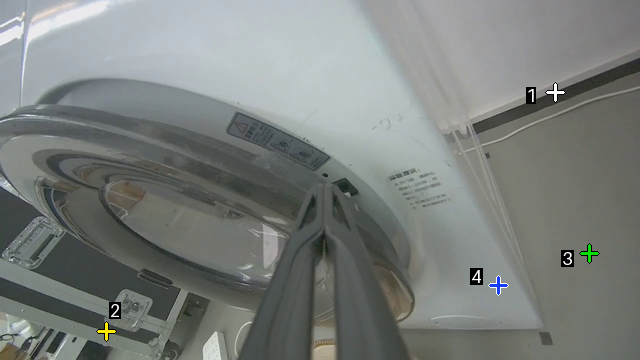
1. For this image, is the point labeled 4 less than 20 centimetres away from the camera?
no
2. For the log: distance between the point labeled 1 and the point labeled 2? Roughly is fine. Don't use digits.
one hundred forty-one centimetres
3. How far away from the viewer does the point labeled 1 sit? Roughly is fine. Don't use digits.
fifty-nine centimetres
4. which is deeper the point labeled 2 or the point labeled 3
the point labeled 2
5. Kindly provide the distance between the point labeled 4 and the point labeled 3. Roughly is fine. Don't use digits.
thirty-five centimetres
